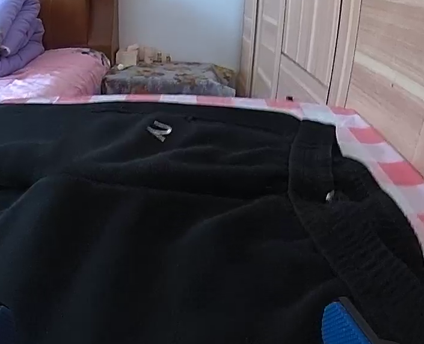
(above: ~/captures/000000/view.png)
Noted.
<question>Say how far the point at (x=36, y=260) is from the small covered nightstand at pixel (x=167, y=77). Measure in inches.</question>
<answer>55.2 inches</answer>
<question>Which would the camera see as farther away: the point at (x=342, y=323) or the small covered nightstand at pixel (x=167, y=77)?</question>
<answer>the small covered nightstand at pixel (x=167, y=77)</answer>
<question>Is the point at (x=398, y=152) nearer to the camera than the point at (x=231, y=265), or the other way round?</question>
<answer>the point at (x=231, y=265)</answer>
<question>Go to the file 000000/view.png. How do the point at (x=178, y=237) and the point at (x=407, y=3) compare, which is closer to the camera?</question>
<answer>the point at (x=178, y=237)</answer>
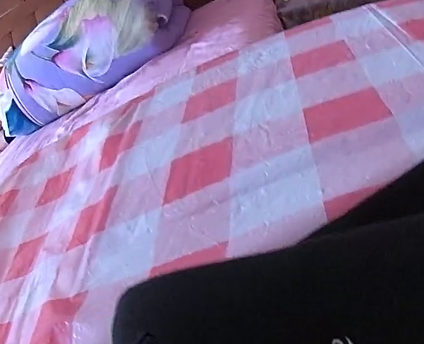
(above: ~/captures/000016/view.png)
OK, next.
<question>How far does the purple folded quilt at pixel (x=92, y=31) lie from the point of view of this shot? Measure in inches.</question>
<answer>40.8 inches</answer>
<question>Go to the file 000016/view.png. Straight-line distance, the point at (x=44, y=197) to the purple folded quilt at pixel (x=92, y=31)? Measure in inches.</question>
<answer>29.8 inches</answer>
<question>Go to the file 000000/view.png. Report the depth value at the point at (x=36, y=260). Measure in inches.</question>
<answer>8.7 inches</answer>
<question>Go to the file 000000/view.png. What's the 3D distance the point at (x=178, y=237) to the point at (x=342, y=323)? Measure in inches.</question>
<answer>7.0 inches</answer>
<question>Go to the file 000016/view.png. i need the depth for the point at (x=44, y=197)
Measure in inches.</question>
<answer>17.2 inches</answer>
